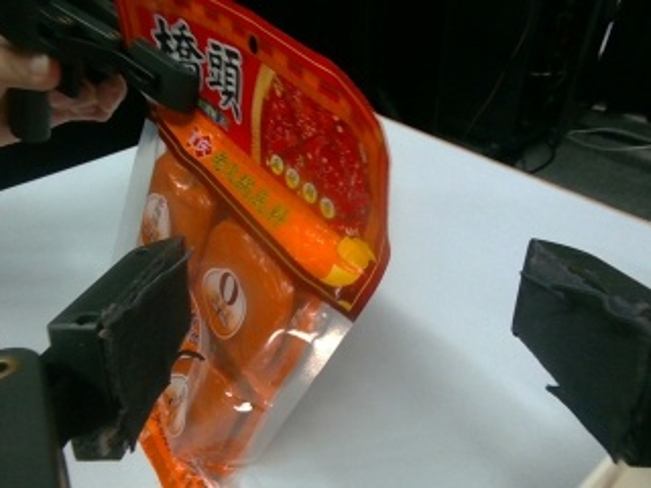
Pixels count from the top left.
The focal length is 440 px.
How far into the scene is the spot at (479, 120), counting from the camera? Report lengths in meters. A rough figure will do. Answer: 1.61 m
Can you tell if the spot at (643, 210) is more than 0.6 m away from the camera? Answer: yes
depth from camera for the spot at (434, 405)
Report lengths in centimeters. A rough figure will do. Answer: 28 cm
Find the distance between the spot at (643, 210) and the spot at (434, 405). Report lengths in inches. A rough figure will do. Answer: 61 in
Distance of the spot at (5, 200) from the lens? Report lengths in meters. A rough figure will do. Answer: 0.49 m
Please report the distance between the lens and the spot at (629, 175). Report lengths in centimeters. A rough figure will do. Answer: 163 cm
